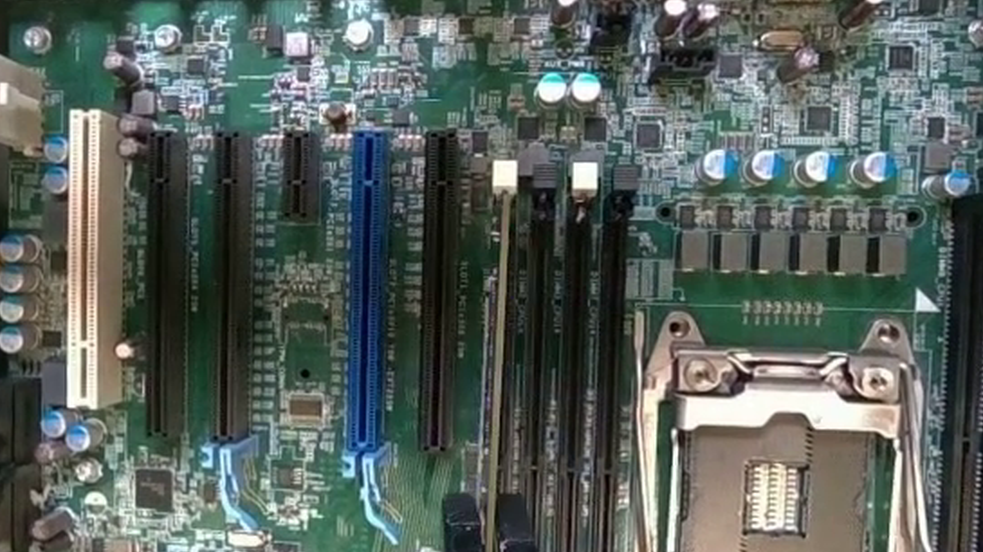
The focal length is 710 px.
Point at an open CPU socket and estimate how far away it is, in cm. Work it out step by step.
Location: (781, 478)
Endpoints: (639, 475), (922, 485)
Size in pixels = √((922 - 639)² + (485 - 475)²) = 283 px
Real size ≈ 7.5 cm
Distance from the camera = focal length · real size / size in pixels = 710 · 7.5 / 283 = 18.8 cm
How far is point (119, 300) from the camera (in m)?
0.21
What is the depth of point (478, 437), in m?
0.21
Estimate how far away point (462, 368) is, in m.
0.21
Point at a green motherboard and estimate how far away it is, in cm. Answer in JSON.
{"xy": [302, 363], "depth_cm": 21.2}
